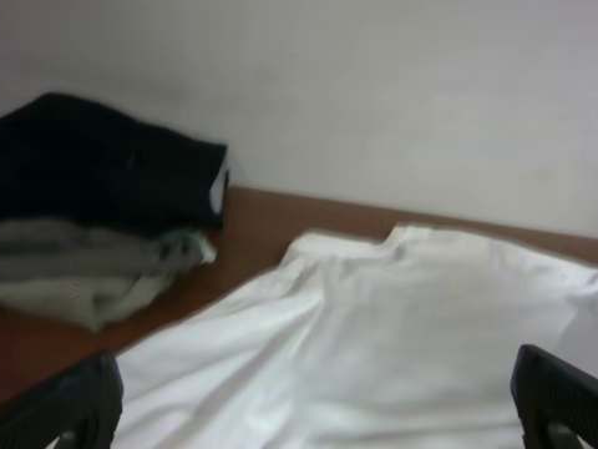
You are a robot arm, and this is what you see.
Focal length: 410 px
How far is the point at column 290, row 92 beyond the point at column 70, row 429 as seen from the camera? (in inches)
19.0

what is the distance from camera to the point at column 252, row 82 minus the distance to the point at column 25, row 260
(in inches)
9.5

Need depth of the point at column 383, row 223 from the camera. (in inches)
23.3

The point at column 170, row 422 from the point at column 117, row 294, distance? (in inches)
4.4

